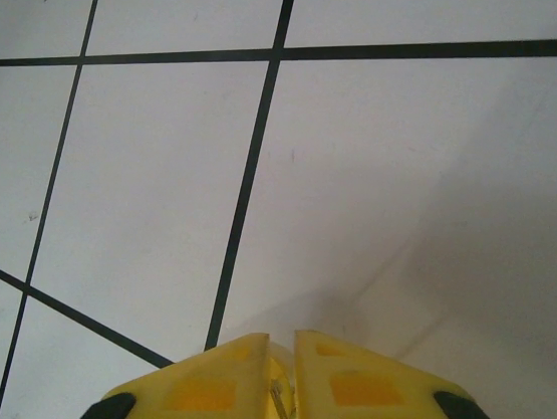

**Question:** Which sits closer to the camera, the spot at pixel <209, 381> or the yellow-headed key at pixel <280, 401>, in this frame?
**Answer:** the spot at pixel <209, 381>

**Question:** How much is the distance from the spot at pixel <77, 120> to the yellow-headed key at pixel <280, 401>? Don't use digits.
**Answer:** five inches

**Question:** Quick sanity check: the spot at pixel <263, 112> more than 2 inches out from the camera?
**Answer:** yes

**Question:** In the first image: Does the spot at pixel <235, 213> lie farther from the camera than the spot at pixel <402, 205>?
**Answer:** yes

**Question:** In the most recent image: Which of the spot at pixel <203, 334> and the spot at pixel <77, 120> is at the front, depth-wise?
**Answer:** the spot at pixel <203, 334>

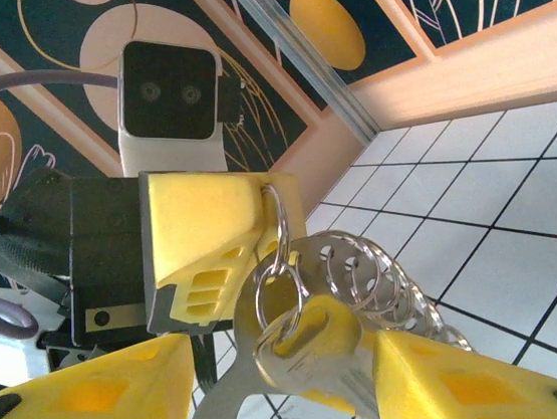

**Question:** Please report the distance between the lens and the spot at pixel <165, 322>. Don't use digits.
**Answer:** five inches

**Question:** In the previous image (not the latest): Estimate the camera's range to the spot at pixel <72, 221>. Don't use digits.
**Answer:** six inches

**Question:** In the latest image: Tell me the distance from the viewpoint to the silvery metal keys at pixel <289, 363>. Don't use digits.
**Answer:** four inches

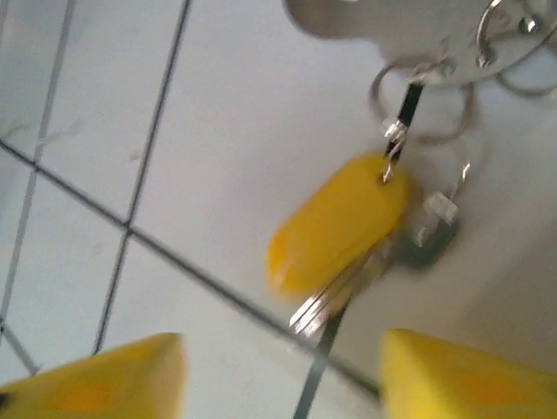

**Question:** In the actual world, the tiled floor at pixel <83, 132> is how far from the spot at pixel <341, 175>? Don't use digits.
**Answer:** six inches

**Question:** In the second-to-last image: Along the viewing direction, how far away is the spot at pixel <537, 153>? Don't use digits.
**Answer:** eighteen inches

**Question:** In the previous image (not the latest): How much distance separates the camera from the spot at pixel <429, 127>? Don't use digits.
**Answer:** twenty-seven inches

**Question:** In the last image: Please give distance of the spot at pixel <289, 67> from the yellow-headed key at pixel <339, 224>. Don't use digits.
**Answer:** two inches

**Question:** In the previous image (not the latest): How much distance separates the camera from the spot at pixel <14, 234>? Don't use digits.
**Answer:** eight inches

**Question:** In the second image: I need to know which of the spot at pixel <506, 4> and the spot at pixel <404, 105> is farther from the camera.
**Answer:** the spot at pixel <404, 105>

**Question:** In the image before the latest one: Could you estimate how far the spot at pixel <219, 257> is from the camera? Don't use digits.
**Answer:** four inches

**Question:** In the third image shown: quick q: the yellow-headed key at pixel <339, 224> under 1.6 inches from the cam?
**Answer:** no

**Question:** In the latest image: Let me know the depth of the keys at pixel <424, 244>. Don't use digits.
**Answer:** four inches

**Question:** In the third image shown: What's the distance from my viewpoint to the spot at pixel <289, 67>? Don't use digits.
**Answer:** five inches

